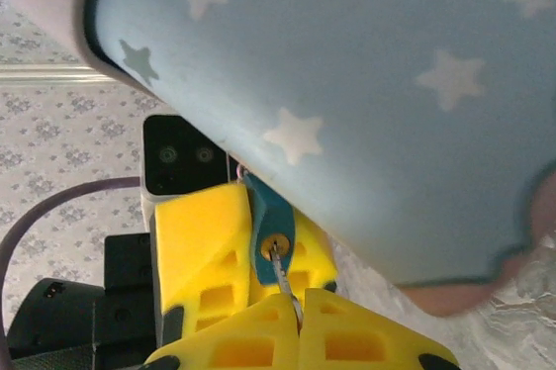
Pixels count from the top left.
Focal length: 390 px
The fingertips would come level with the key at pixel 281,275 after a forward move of 1.3 centimeters.
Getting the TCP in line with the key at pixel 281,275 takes 0.4 centimeters to the left and 0.0 centimeters up.
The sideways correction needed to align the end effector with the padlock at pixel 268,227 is 0.8 centimeters to the left.
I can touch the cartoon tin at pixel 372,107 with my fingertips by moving 0.8 centimeters to the right, 5.9 centimeters up and 2.5 centimeters back.
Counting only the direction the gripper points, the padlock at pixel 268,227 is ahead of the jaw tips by 1.5 centimeters.
